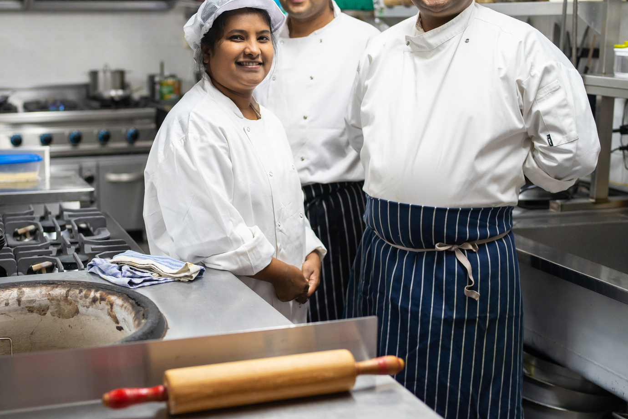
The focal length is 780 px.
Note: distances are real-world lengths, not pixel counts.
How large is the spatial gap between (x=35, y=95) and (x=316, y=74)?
3483 mm

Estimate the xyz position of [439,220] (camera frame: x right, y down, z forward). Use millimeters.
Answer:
(317, 27, 2015)

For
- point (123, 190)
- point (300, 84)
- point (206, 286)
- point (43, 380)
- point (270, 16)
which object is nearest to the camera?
point (43, 380)

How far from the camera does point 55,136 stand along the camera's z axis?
4801 mm

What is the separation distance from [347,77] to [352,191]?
376 millimetres

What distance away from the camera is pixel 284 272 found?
1880 millimetres

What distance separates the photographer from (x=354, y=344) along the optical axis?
1221mm

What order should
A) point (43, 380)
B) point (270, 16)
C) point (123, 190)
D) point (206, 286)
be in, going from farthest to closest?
1. point (123, 190)
2. point (270, 16)
3. point (206, 286)
4. point (43, 380)

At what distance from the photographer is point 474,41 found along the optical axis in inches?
80.3

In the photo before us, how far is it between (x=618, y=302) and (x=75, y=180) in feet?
6.47

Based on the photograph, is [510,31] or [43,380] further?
[510,31]

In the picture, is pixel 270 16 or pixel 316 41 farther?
pixel 316 41

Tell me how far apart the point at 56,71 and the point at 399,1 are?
10.3ft

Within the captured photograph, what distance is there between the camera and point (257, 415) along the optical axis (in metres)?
1.05

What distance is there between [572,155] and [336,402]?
46.3 inches

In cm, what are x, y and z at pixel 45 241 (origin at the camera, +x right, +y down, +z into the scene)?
(-75, 9, 213)

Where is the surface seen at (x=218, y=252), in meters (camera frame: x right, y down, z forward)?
(-0.21, 0.09, 1.72)

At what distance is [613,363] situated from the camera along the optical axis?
7.06ft

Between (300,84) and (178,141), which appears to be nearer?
(178,141)

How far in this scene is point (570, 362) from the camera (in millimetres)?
2307

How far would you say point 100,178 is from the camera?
490 centimetres

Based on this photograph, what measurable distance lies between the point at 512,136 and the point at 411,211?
0.32m

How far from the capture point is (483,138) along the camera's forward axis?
6.51 feet
